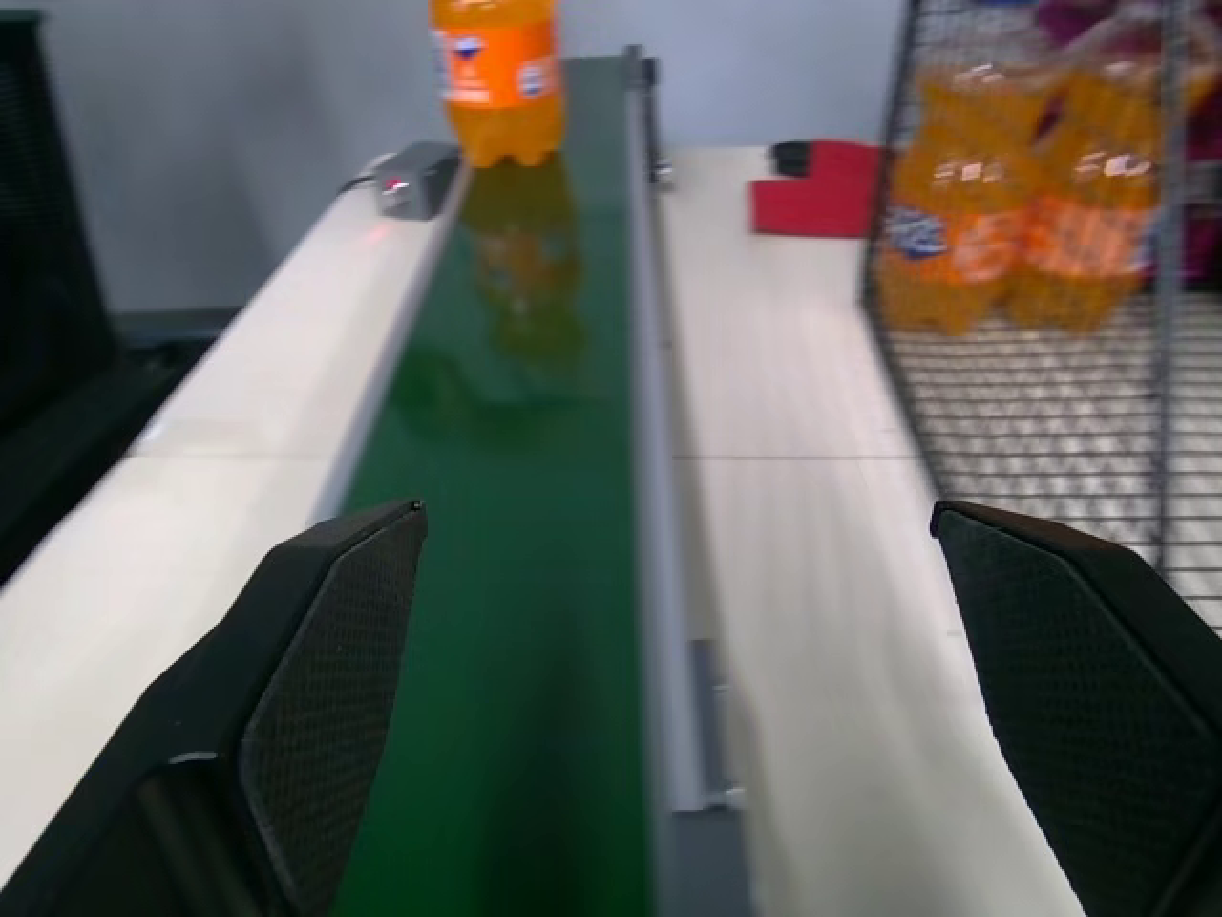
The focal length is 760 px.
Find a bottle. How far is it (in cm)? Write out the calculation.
Location: (493, 46)
Opposite edges: (442, 85), (560, 78)
Size in pixels = √((560 − 442)² + (85 − 78)²) = 118 px
Real size ≈ 6.7 cm
Depth = focal length × real size / size in pixels = 760 × 6.7 / 118 = 43.2 cm
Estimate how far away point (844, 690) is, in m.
0.228
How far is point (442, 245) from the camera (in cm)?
35.8
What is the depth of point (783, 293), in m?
0.422
